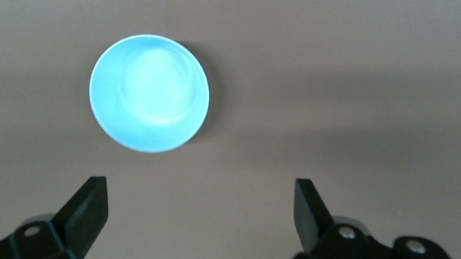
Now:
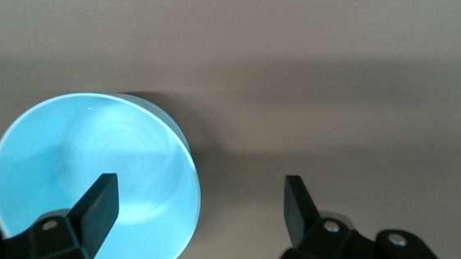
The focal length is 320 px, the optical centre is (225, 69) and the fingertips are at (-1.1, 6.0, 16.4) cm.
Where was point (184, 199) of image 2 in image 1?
[198, 108]
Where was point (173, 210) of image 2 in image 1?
[191, 114]
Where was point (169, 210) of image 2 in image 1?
[188, 116]
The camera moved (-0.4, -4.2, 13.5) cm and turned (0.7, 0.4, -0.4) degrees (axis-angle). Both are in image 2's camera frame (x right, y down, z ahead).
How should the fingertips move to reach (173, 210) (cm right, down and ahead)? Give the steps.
In image 1: (191, 114)
Lens distortion: small
Without the rotation = (191, 114) rotated by (-0.7, -0.4, 0.4) degrees = (188, 118)
Parallax in y = 118 - 210 = -92 px
Pixels from centre = 118 - 69 = 49 px
Depth = (focal length · move down - pixels from centre · move ahead) / parallax = (320 · (-4.2) - 49 · 13.5) / (-92) = (-1344 - 661.5) / (-92) = -2005.5 / (-92) = 21.8 cm
Right of the camera = (x - centre x) · depth / focal length = (173 - 225) · 21.8 / 320 = -3.5 cm
Down from the camera = (y - centre y) · depth / focal length = (210 - 69) · 21.8 / 320 = 9.6 cm
From the fingertips = (right, down, depth) - fingertips = (-3.5, 9.6, 21.8) - (-1.1, 6.0, 16.4) = (-2.4, 3.6, 5.4) cm
Between the fingers? no
